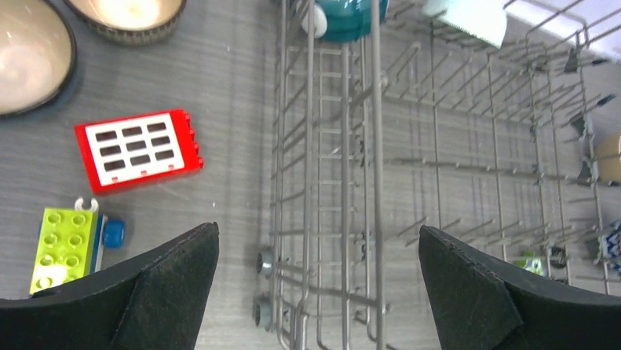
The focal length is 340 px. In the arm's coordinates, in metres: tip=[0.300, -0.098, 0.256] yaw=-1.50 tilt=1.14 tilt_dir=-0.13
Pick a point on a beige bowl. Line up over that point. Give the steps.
Beige bowl: pixel (33, 45)
Where the gripper would land: (232, 253)
Offset right in the picture ≈ -0.196 m
Offset up in the picture ≈ 0.187 m
Picture right, in the arm's axes = (cos(yaw), sin(yaw)) = (cos(-1.50), sin(-1.50)) = (0.071, -0.997)
Picture up, in the arm's axes = (-sin(yaw), cos(yaw)) = (0.997, 0.071)
Move = offset right * picture right + offset up * picture up = -0.196 * (0.071, -0.997) + 0.187 * (0.997, 0.071) = (0.173, 0.209) m
Target = tip + move = (0.300, -0.098) + (0.173, 0.209) = (0.473, 0.111) m
Length of the move = sqrt(0.173^2 + 0.209^2) = 0.271 m
Lined up before the move (within 0.02 m)? 0.271 >= 0.02, so no
